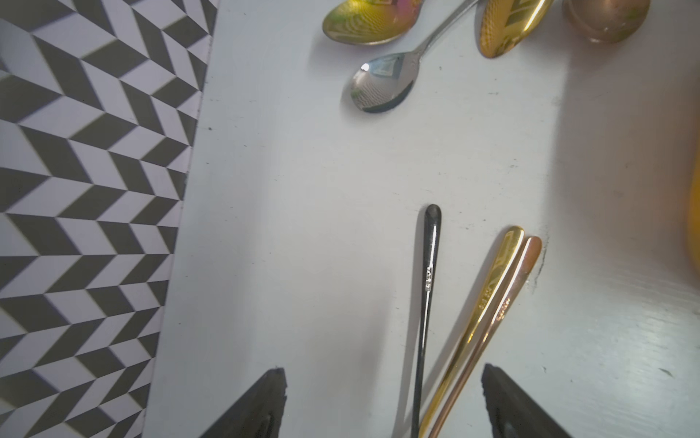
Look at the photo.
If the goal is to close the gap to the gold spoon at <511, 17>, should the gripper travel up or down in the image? up
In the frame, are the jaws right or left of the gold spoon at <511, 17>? left
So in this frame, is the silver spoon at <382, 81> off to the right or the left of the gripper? right
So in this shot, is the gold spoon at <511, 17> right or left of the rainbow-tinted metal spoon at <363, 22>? right
